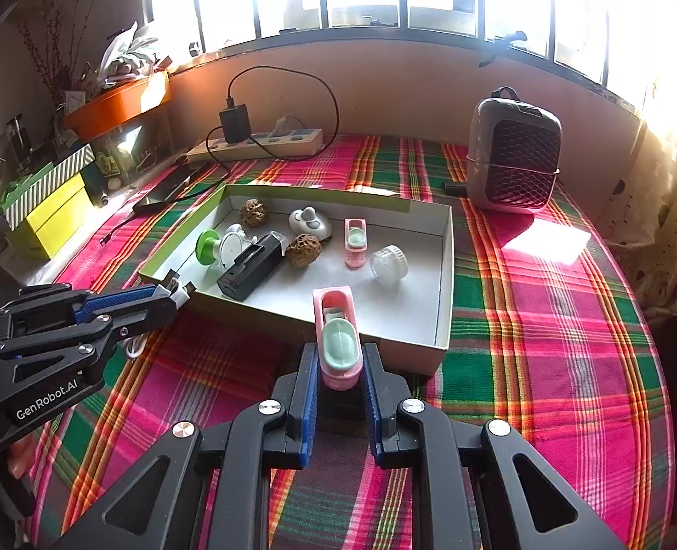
**Give the depth of pixel (x=172, y=384) relative to the camera.**
6.5 inches.

**Depth check: which is nearer the camera, pixel (x=338, y=501) or pixel (x=267, y=199)?**
Pixel (x=338, y=501).

**distance from camera to pixel (x=457, y=163)?**
15.7 inches.

**how far between pixel (x=267, y=199) and pixel (x=172, y=384)**
8.1 inches.

